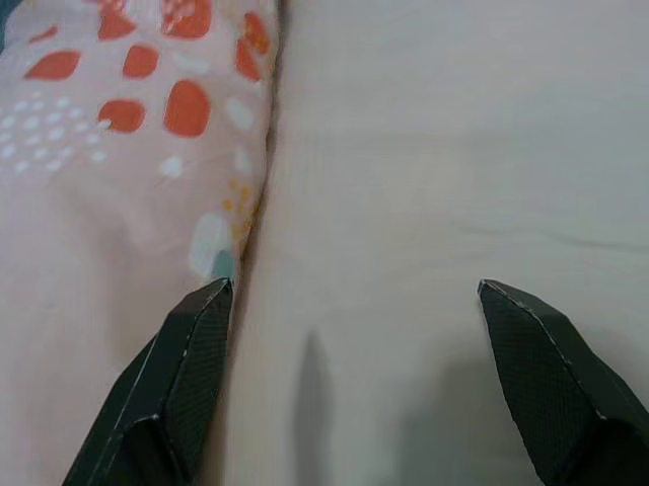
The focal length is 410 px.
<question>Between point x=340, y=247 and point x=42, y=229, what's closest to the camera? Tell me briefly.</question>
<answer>The closer one is point x=42, y=229.</answer>
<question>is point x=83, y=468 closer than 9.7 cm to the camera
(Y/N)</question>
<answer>Y</answer>
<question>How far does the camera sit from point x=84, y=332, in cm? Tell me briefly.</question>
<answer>Somewhere near 13.4 cm.</answer>
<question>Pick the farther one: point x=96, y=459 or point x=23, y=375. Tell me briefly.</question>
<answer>The more distant is point x=23, y=375.</answer>
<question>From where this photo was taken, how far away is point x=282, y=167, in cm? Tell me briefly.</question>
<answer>It's about 26.0 cm away.</answer>
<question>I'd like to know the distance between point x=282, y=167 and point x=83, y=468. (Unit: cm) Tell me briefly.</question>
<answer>They're about 21.4 cm apart.</answer>
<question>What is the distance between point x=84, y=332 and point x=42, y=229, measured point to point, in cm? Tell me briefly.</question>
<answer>Close to 4.9 cm.</answer>
